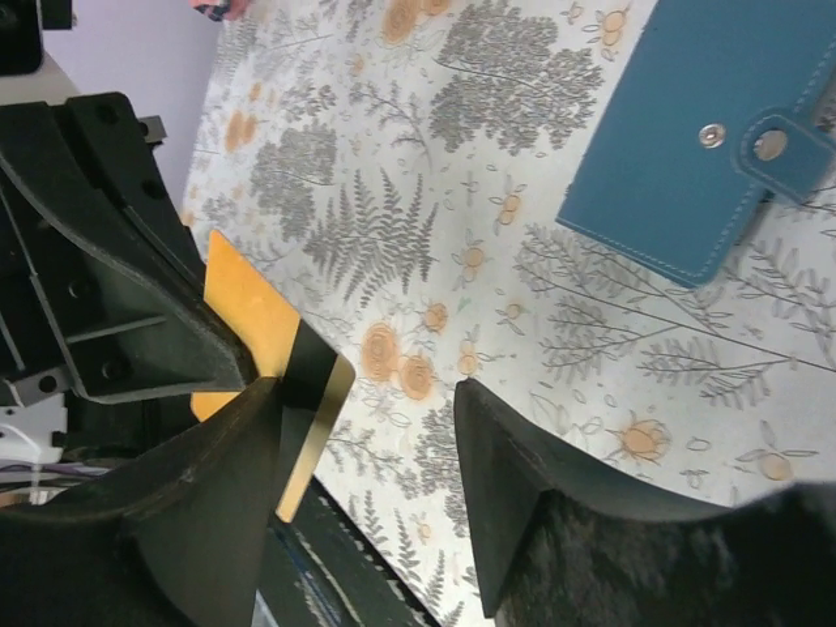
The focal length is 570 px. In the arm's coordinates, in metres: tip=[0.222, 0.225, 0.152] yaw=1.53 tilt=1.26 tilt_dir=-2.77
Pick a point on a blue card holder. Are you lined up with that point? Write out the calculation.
Blue card holder: at (709, 143)
Going straight down, the gripper lands at: (367, 389)
Gap right in the image ~ 0.044 m
Gap up in the image ~ 0.093 m
Image right, in the arm's axes = (cos(yaw), sin(yaw)) = (cos(1.53), sin(1.53)) = (0.041, 0.999)
Image up, in the arm's axes = (-sin(yaw), cos(yaw)) = (-0.999, 0.041)
Move = gap right * image right + gap up * image up = 0.044 * (0.041, 0.999) + 0.093 * (-0.999, 0.041) = (-0.091, 0.048) m
Goal = tip + move = (0.222, 0.225) + (-0.091, 0.048) = (0.131, 0.273) m
Distance to move = sqrt((-0.091)**2 + 0.048**2) = 0.103 m
Lined up (within 0.02 m)? 0.103 >= 0.02, so no
